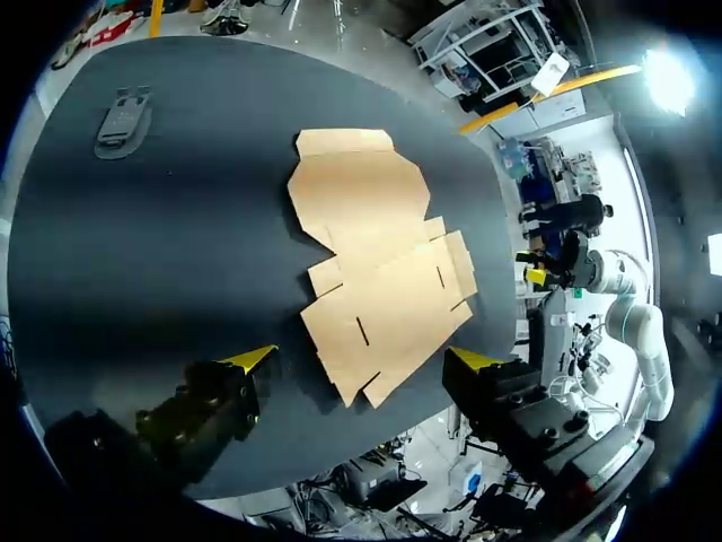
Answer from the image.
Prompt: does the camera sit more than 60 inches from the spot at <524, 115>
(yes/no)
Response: yes

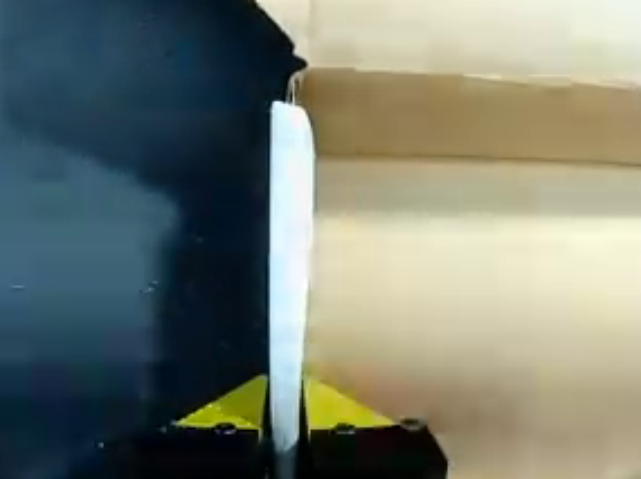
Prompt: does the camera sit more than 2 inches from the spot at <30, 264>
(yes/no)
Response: yes

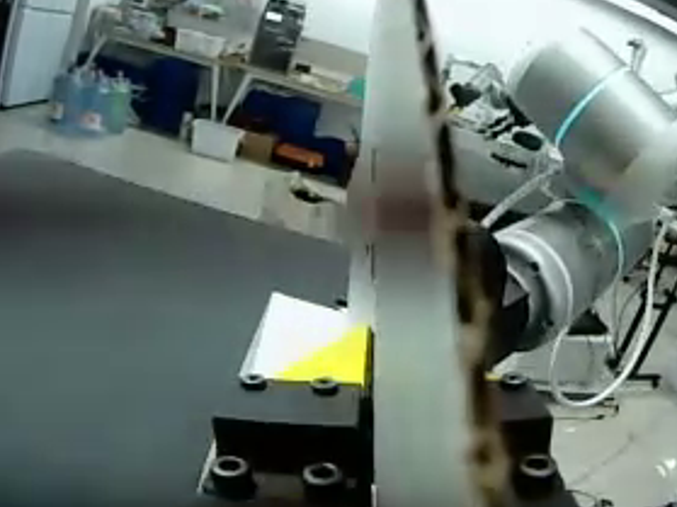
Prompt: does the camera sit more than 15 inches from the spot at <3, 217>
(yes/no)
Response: yes

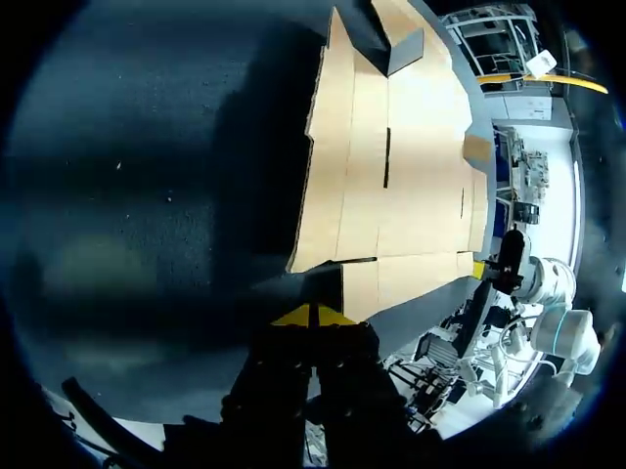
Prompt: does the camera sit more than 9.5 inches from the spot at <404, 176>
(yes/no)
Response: no

